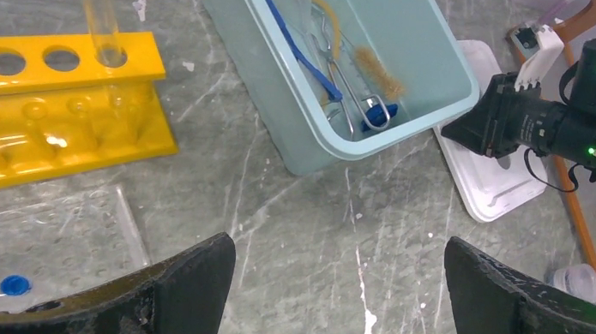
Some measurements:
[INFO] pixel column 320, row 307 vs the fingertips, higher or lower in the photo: lower
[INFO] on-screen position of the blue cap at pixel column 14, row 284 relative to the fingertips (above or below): below
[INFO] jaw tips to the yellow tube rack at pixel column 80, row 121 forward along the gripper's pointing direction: 0.181 m
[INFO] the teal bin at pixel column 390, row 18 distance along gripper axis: 0.375 m
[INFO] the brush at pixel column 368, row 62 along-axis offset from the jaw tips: 0.360 m
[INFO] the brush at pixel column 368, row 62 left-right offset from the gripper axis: right: 0.022 m
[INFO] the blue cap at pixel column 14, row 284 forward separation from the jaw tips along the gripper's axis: 0.021 m
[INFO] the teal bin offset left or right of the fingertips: right: 0.048 m
